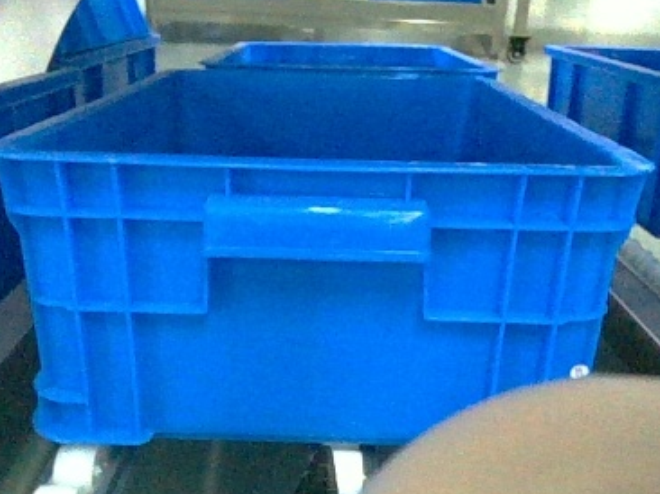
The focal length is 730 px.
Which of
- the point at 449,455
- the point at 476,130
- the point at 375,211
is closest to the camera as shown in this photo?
the point at 449,455

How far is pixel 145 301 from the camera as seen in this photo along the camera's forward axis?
1.190 feet

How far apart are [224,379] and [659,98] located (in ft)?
1.913

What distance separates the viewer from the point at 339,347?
0.374 m

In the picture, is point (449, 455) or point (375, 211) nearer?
point (449, 455)

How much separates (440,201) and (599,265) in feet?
0.297

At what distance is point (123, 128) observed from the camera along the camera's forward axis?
1.783 feet

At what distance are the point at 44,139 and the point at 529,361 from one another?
278 millimetres

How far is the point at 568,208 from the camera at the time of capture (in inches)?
13.55

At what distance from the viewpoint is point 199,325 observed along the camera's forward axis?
14.48 inches

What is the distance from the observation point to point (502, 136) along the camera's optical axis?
0.613m

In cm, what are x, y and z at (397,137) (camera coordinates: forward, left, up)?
(78.3, -7.0, 11.5)

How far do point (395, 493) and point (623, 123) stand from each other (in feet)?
2.817

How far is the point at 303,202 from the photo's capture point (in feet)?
1.074

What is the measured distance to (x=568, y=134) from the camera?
16.72 inches

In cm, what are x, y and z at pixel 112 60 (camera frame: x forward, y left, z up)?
(80.7, 23.9, 20.4)

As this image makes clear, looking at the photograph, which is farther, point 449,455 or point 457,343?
point 457,343

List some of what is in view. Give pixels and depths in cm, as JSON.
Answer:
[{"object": "grey curved sheet", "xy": [33, 11], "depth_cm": 65.8}, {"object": "tray", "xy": [321, 336], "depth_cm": 37.1}]
